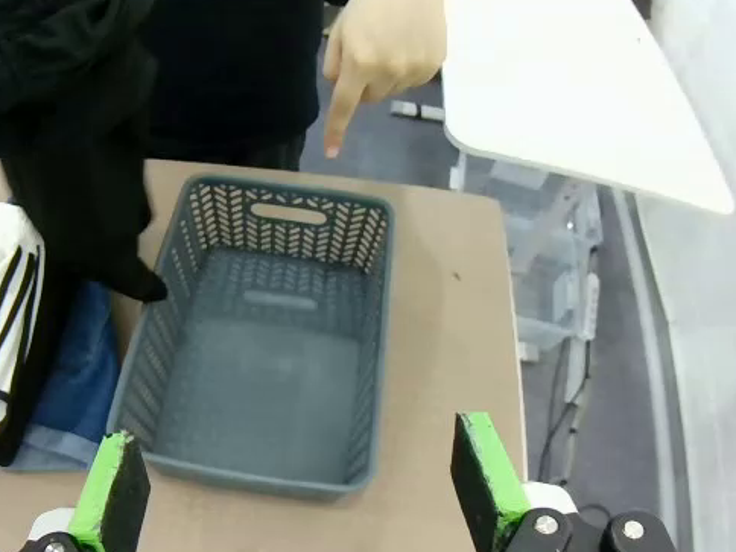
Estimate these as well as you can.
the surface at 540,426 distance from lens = 62 in
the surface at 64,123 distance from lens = 11 in
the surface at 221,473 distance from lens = 16 in
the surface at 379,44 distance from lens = 16 in
